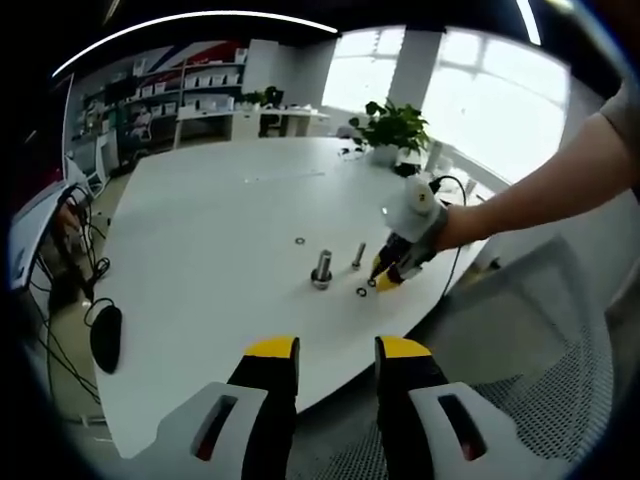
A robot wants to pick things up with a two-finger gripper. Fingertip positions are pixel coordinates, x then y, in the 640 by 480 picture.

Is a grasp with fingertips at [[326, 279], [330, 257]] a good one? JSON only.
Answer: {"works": true}

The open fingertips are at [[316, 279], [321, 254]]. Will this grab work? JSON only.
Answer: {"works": true}

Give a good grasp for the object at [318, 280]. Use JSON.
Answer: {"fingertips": [[309, 256], [336, 279]]}

